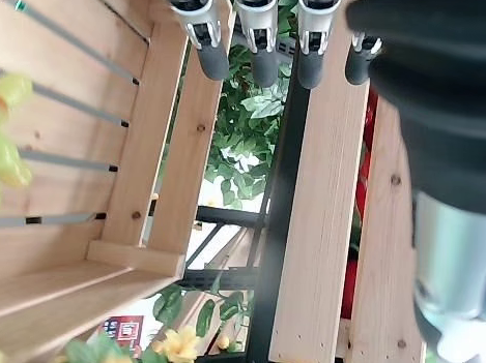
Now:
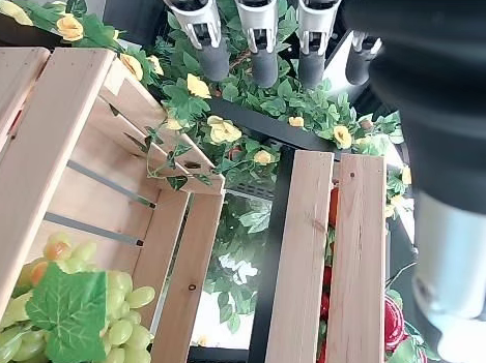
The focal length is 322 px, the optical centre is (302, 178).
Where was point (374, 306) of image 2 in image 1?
hidden
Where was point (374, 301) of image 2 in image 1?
hidden
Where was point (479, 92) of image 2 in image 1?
on the gripper
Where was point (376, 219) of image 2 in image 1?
hidden
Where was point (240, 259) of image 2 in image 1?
[241, 151]
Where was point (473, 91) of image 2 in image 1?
on the gripper
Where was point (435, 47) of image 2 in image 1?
on the gripper
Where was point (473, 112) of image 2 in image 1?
on the gripper
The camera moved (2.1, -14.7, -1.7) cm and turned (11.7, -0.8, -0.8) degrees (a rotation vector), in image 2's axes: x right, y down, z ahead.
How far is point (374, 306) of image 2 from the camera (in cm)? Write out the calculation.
Match in image 1: hidden, so can't triangulate
Estimated depth: about 31.9 cm
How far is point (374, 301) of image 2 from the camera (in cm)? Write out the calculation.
Match in image 1: hidden, so can't triangulate
Estimated depth: about 32.0 cm
